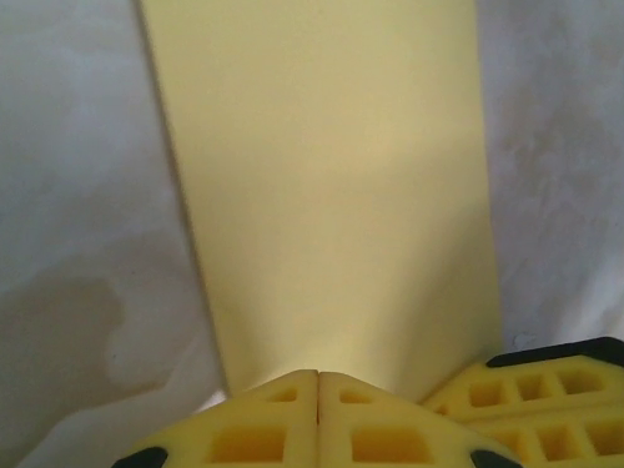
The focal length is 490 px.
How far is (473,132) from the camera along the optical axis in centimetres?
14.4

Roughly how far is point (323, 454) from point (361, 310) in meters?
0.061

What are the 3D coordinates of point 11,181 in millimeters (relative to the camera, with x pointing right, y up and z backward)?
(-45, 8, -73)

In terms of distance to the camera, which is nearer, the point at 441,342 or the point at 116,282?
the point at 116,282

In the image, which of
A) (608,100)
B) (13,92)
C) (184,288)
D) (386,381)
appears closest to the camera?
(13,92)

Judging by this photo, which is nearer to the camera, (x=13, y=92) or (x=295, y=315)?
(x=13, y=92)

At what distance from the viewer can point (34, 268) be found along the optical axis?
0.076m

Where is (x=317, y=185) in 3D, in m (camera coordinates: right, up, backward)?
(0.001, 0.011, -0.110)

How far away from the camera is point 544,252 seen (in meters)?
0.182

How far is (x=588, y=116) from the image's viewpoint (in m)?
0.193

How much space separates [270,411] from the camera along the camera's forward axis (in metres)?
0.076

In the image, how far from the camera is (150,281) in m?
0.088

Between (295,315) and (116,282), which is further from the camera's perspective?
(295,315)

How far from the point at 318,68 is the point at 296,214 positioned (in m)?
0.032

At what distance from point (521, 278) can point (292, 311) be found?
3.96 inches

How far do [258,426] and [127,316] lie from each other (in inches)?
1.23

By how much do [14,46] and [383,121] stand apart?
79 millimetres

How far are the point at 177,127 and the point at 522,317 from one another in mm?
143

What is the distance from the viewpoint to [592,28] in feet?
0.610

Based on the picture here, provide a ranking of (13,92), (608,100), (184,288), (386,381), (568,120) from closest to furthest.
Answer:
(13,92) → (184,288) → (386,381) → (568,120) → (608,100)

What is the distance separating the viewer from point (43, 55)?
7.3 centimetres

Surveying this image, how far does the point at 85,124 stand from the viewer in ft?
0.256

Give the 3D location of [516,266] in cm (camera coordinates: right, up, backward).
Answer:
(7.1, -1.1, -16.9)
